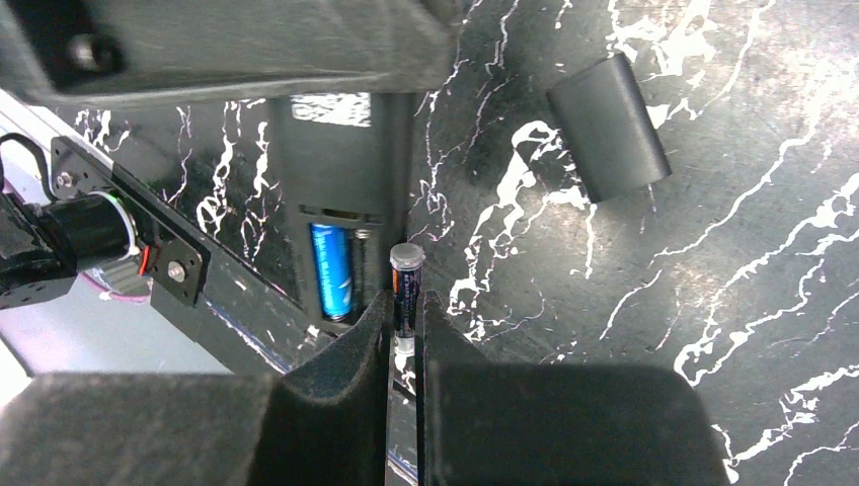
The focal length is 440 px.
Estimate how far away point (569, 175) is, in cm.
23.2
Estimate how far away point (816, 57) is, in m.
0.176
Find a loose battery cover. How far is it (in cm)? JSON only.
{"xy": [608, 127], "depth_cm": 21.0}
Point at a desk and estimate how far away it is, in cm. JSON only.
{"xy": [760, 304], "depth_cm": 21.5}
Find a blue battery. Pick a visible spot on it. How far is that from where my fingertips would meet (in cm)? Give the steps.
Where the fingertips would meet: pixel (407, 299), depth ≈ 14.9 cm
Blue battery: pixel (331, 272), depth ≈ 14.4 cm
Ahead = object depth − fingertip depth = 14.4 − 14.9 = -0.5 cm
Right of the fingertips ≈ -2.4 cm
Down from the fingertips ≈ -0.9 cm
Straight-line distance = √(ahead² + right² + down²) = √((-0.5)² + (-2.4)² + (-0.9)²) = 2.6 cm
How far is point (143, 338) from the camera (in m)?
0.477
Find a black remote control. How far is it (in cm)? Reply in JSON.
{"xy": [343, 172], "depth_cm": 11.8}
